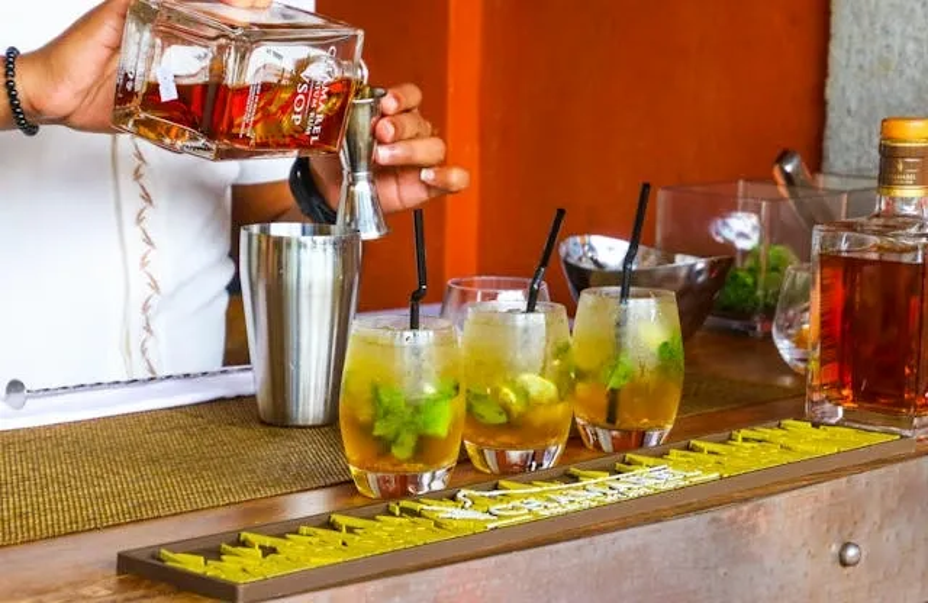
Please compute the straight-line distance between the jigger @ (361, 168) and point (5, 152). (Unit: feet) Digits only.
1.5
Distance from camera: which is greater, point (532, 473) or the jigger @ (361, 168)?
jigger @ (361, 168)
Kindly provide the distance between the black straw @ (627, 284) and point (532, 473). (Unit: feet) Digits only.
0.5
Which is farther away in this picture, point (5, 152) or the cocktail glass @ (400, 405)?
point (5, 152)
